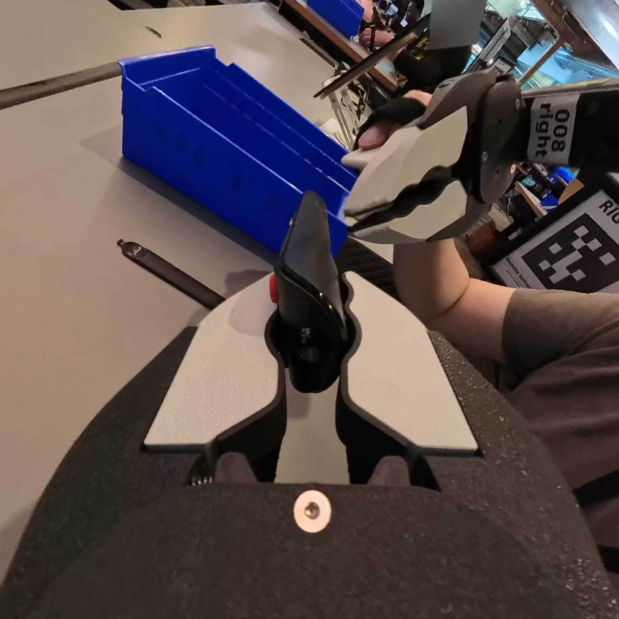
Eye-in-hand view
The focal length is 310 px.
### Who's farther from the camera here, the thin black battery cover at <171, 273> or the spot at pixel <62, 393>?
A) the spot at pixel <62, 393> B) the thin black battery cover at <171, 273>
B

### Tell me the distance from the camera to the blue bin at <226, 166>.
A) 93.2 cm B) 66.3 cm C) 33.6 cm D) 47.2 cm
C

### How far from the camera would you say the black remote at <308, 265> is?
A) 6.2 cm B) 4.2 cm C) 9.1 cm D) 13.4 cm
C

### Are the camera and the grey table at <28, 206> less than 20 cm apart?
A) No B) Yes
A

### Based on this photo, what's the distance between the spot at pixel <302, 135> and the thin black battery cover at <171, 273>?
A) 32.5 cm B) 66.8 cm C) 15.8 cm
A

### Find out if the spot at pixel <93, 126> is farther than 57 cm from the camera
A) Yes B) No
B

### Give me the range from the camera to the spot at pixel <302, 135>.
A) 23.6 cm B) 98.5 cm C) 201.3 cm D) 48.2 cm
D

